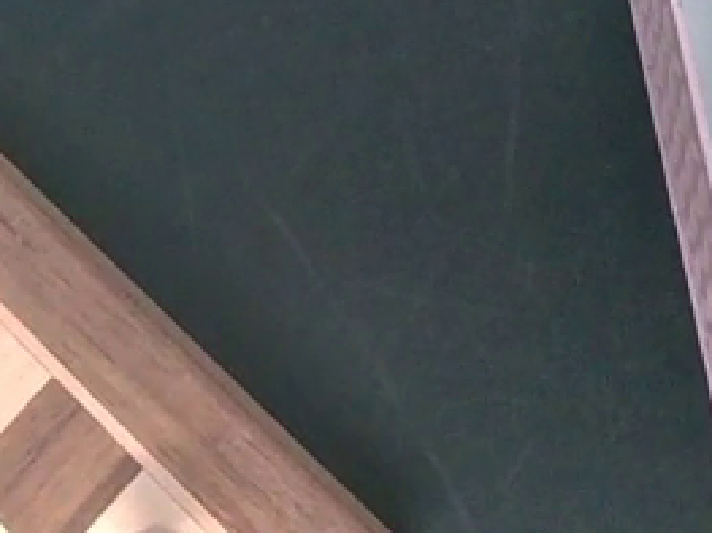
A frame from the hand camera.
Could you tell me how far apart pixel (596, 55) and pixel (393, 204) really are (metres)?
0.060 metres
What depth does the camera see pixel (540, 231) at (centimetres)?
24.6 centimetres
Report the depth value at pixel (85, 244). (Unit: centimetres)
24.6 centimetres
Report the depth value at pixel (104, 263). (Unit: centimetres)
24.3 centimetres
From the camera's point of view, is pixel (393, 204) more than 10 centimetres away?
yes
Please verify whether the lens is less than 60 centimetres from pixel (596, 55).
yes
